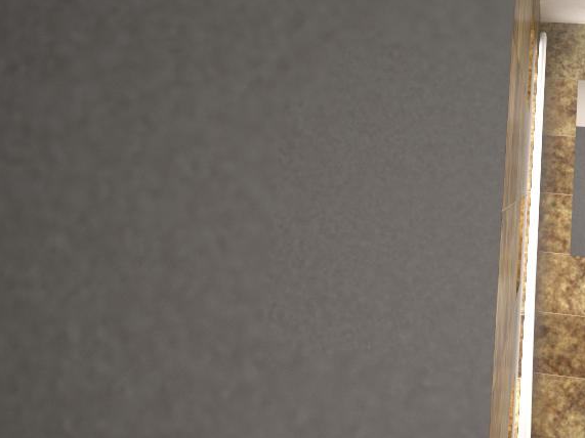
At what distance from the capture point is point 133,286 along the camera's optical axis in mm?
2002

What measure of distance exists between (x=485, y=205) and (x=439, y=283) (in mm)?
183

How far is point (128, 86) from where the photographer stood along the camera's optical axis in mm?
1994

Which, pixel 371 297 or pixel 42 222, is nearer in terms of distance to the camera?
pixel 371 297

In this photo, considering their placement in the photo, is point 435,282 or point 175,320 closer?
point 435,282

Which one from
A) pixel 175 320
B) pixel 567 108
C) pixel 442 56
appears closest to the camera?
pixel 442 56

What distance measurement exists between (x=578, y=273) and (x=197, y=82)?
13.1ft

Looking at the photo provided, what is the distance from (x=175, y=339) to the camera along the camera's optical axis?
198 centimetres

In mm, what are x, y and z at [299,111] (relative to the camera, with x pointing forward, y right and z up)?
(1887, 14, 228)

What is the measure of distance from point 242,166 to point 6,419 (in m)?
0.75

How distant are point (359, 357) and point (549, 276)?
3849 millimetres

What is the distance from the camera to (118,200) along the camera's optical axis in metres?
2.01

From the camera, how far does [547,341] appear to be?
5468mm

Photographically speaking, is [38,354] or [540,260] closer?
[38,354]

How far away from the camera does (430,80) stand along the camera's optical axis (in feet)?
5.93

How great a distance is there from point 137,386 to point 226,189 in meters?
0.45

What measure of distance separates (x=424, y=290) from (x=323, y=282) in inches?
8.3

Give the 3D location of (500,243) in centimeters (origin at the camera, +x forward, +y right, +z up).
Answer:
(178, 42, -5)

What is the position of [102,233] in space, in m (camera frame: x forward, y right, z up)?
(2.02, -0.41, -0.03)

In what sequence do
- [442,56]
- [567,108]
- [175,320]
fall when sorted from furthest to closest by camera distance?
[567,108] → [175,320] → [442,56]

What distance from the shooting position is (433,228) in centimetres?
182

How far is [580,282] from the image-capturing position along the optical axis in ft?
17.7

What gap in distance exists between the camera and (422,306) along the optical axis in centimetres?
183
